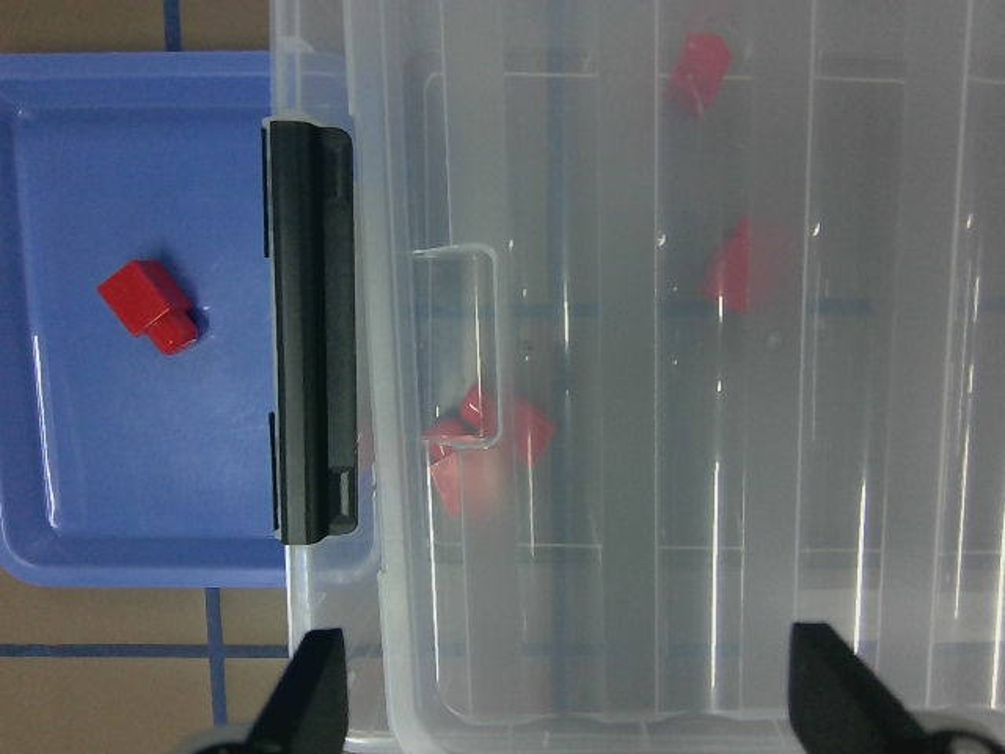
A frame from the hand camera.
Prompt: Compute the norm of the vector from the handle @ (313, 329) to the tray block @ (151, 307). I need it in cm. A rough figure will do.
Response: 20 cm.

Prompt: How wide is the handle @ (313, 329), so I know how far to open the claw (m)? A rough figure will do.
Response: 0.03 m.

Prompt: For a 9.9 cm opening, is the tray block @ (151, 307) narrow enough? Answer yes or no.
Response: Yes.

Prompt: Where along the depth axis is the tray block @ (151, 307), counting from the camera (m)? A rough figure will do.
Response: 0.44 m.

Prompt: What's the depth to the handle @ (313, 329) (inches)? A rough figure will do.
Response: 12 in.

